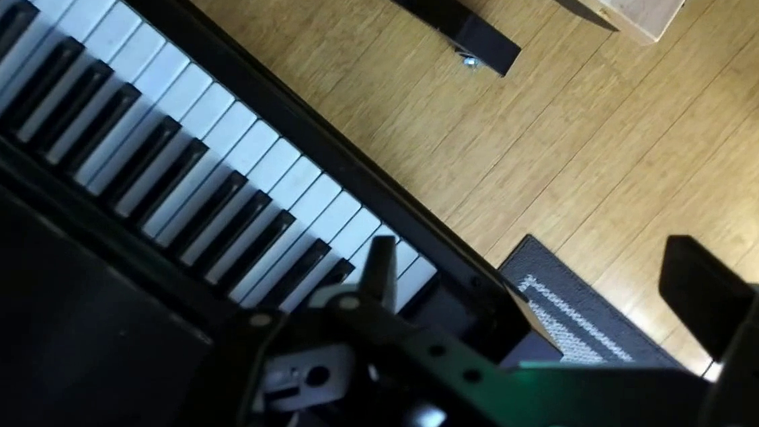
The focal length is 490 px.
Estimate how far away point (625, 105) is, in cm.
122.8
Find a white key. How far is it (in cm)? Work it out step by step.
Location: (225, 134)
Edges: (144, 232), (247, 108)
Apparent size = √((247 − 144)² + (232 − 108)²) = 161 px
Real size ≈ 14.5 cm
Distance from the camera = focal length × real size / apparent size = 490 × 14.5 / 161 = 44.1 cm
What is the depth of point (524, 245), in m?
1.226
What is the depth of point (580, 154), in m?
1.230
